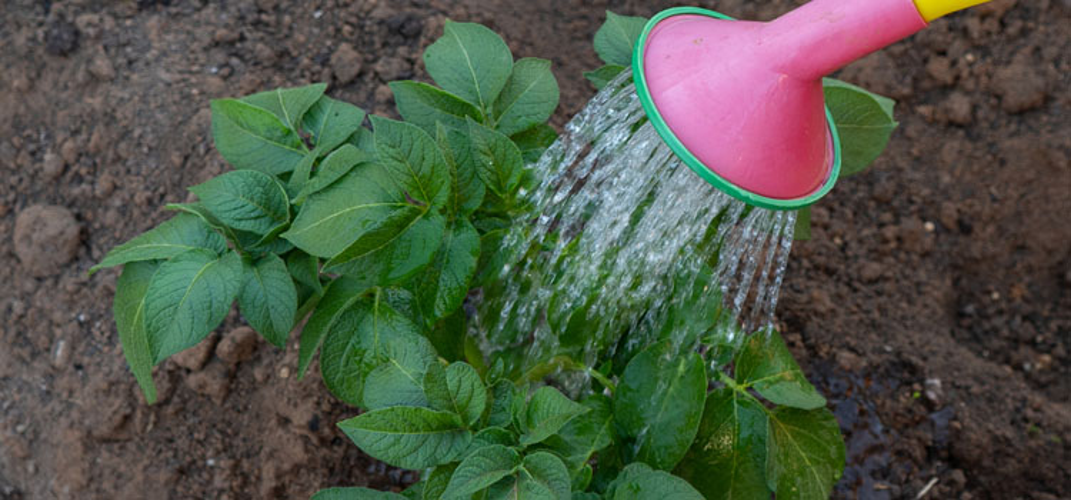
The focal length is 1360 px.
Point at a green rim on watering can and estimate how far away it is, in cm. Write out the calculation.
Location: (691, 157)
Opposite edges: (633, 52), (806, 206)
Size in pixels = sqrt((806 - 633)^2 + (206 - 52)^2) = 232 px
Actual size ≈ 8.8 cm
Distance from the camera = focal length * actual size / size in pixels = 1360 * 8.8 / 232 = 51.6 cm
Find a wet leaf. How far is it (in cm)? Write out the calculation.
Location: (660, 403)
Opposite edges: (653, 466), (667, 342)
Size in pixels = sqrt((667 - 653)^2 + (466 - 342)^2) = 125 px
Actual size ≈ 5.5 cm
Distance from the camera = focal length * actual size / size in pixels = 1360 * 5.5 / 125 = 59.8 cm
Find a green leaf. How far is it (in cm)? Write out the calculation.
Location: (136, 322)
Opposite edges: (130, 263), (149, 403)
Size in pixels = sqrt((149 - 130)^2 + (403 - 263)^2) = 141 px
Actual size ≈ 6.1 cm
Distance from the camera = focal length * actual size / size in pixels = 1360 * 6.1 / 141 = 58.8 cm
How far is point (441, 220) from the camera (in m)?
0.563
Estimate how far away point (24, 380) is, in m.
0.807
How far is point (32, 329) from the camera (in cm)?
81.8
